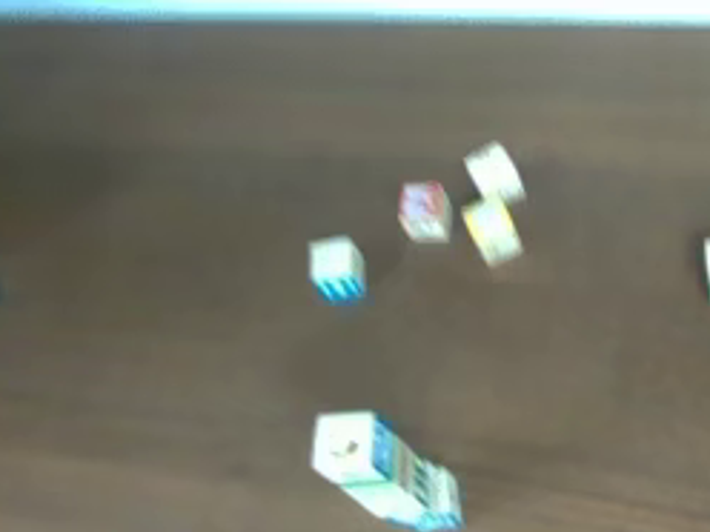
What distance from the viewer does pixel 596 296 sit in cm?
63.9

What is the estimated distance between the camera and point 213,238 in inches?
31.14

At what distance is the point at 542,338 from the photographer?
25.21 inches

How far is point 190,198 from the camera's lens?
82.1cm

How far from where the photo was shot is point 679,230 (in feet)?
2.10

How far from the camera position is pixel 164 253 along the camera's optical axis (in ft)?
2.63

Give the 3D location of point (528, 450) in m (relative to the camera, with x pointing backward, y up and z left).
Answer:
(-0.605, -0.122, -0.115)

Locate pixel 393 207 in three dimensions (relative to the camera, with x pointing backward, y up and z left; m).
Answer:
(-0.741, 0.046, -0.033)

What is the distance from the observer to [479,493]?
0.60 metres

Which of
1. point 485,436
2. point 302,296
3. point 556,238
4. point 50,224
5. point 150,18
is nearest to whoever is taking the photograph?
point 485,436

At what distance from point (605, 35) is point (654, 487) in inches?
15.12

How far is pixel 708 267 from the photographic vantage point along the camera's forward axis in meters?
0.59

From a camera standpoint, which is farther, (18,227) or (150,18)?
(150,18)

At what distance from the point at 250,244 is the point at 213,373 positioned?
0.11 metres

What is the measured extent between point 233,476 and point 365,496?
17.5 centimetres

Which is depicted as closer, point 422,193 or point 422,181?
point 422,193

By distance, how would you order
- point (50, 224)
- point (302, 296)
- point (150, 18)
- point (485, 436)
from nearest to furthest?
point (485, 436) < point (302, 296) < point (50, 224) < point (150, 18)

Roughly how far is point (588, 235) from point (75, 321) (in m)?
0.41

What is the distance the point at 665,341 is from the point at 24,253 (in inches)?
21.48

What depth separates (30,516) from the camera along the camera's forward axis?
72.3 centimetres

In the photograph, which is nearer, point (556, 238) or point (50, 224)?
point (556, 238)

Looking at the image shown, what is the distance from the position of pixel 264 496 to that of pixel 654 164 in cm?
36.8

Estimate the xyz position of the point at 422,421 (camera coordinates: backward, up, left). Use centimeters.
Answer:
(-64.4, -10.7, -4.8)
